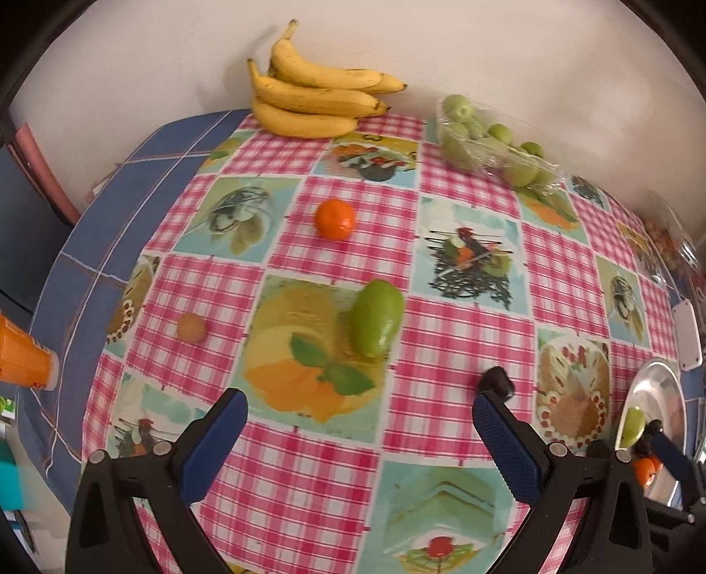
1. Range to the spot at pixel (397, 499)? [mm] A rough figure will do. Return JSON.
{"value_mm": 156}
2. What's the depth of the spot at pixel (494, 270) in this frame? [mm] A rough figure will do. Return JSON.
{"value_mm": 233}
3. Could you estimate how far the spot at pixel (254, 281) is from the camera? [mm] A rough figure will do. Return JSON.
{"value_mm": 221}
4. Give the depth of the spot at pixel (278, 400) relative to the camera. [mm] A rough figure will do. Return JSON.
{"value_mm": 184}
